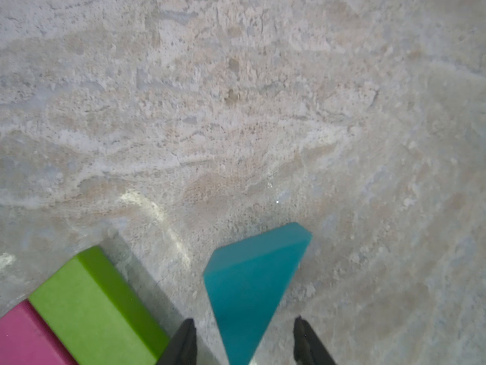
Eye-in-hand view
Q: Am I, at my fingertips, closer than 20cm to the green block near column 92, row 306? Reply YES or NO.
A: YES
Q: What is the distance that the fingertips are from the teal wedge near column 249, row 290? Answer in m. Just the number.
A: 0.014
